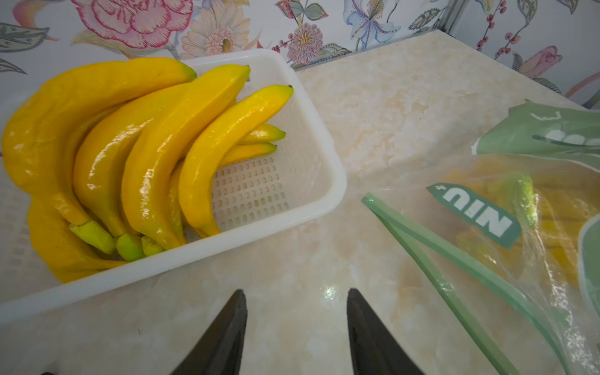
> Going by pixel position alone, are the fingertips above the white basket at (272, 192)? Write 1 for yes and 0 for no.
0.
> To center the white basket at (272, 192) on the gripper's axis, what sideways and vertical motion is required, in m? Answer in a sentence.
Move the gripper 0.036 m to the left and 0.058 m down.
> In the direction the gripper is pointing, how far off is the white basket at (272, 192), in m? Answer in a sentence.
Measured along the approach axis, the fingertips are short of the white basket at (272, 192) by 0.198 m.
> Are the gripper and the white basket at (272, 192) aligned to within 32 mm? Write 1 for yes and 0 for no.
0
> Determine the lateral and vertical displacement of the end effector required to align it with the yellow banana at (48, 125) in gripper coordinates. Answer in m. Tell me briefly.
It's 0.195 m to the left and 0.051 m up.
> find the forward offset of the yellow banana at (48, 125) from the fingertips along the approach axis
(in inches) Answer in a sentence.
Counting only the direction the gripper points, the yellow banana at (48, 125) is ahead of the jaw tips by 4.1 in.
